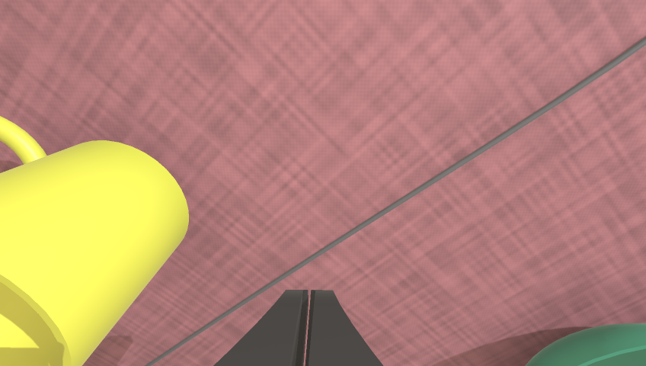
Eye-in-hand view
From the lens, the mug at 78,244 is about 11 centimetres away.
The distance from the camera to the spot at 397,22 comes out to 14 centimetres.
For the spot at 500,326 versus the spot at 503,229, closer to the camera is the spot at 503,229.
